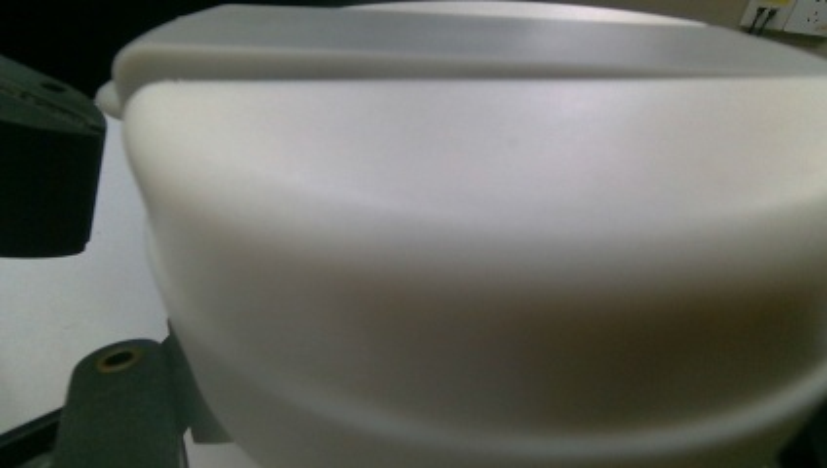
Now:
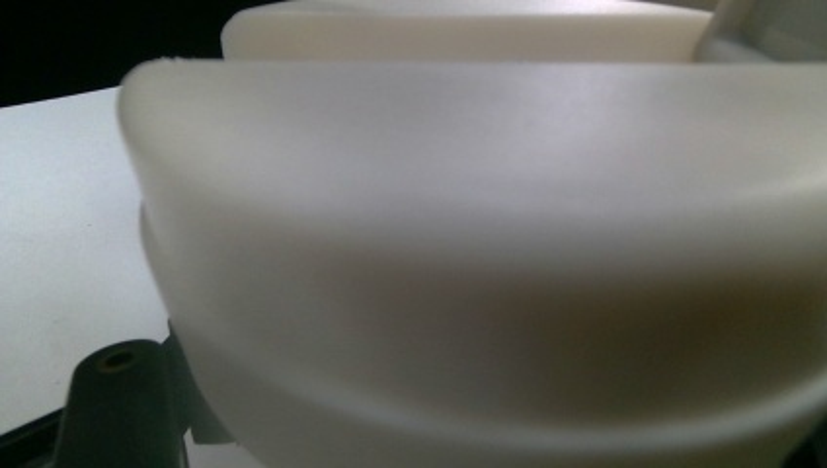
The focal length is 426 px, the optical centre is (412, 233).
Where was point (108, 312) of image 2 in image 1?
[116, 319]
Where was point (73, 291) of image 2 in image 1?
[82, 298]
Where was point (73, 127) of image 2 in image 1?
hidden
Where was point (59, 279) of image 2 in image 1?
[69, 286]
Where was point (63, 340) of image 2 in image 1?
[73, 346]
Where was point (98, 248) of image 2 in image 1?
[107, 255]
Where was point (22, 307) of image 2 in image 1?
[33, 313]
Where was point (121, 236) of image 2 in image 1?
[130, 244]
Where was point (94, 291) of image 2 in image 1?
[103, 298]
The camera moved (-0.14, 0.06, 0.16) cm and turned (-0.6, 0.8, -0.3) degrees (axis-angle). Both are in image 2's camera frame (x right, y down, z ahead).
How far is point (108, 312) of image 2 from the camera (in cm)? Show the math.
Same point in image 1: (116, 319)
Lens distortion: small
With the camera's turn undone = (116, 319) rotated by (0.6, -0.8, 0.3) degrees = (107, 314)
Shift in y = 314 - 312 = 2 px, too small to triangulate
Estimated depth ≈ 16.4 cm
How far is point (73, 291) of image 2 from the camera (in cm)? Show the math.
Same point in image 1: (82, 298)
Lens distortion: small
With the camera's turn undone = (82, 298) rotated by (0.6, -0.8, 0.3) degrees = (73, 292)
Shift in y = 292 - 291 = 1 px, too small to triangulate
Estimated depth ≈ 17.3 cm
